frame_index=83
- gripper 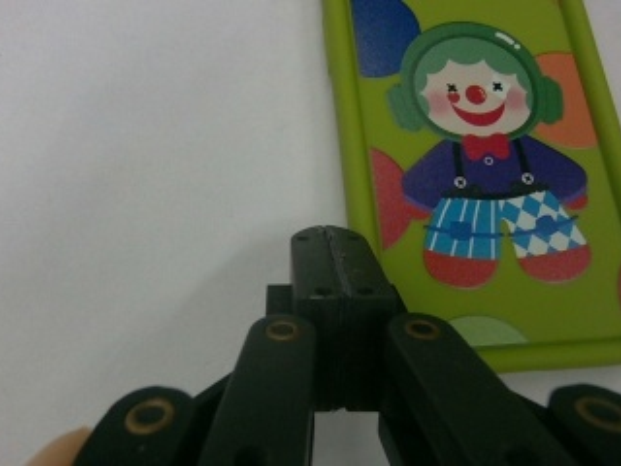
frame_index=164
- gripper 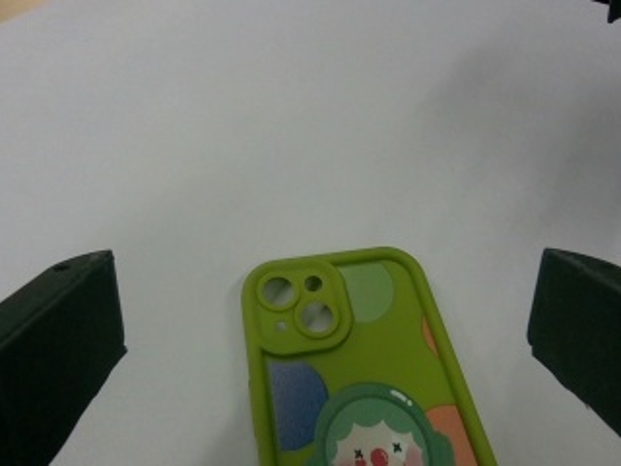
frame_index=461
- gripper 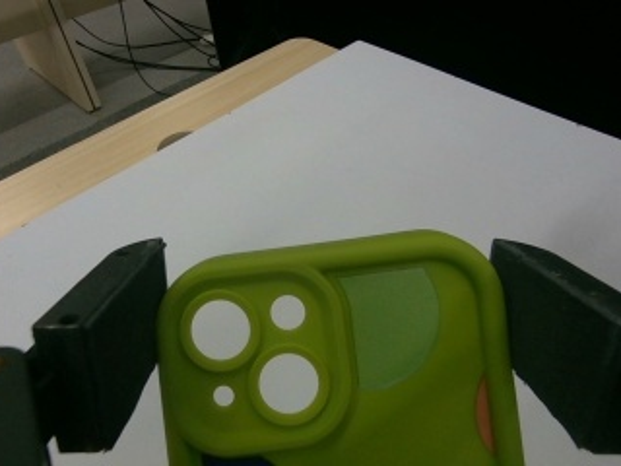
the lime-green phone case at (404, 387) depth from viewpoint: 8 cm
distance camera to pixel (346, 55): 46 cm
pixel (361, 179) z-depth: 35 cm
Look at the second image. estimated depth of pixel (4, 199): 20 cm
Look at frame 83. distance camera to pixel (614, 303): 12 cm
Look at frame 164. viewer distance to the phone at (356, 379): 16 cm
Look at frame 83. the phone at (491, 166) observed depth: 12 cm
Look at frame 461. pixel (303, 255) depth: 9 cm
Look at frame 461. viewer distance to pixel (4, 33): 124 cm
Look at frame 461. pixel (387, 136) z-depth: 38 cm
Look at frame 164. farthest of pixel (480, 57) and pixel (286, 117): pixel (480, 57)
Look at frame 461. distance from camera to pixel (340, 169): 36 cm
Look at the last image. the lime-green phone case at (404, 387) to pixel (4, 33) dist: 164 cm
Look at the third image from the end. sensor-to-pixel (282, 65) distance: 14 cm
